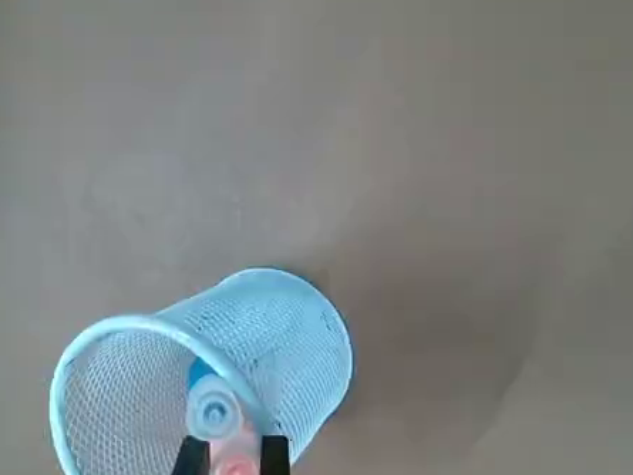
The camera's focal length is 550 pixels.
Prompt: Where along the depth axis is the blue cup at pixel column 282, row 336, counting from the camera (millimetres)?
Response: Roughly 209 millimeters.

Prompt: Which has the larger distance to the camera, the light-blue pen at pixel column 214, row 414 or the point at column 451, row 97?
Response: The point at column 451, row 97.

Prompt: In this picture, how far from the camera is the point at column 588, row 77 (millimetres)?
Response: Roughly 206 millimeters.

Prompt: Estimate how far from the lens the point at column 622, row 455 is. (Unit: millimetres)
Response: Roughly 220 millimeters.

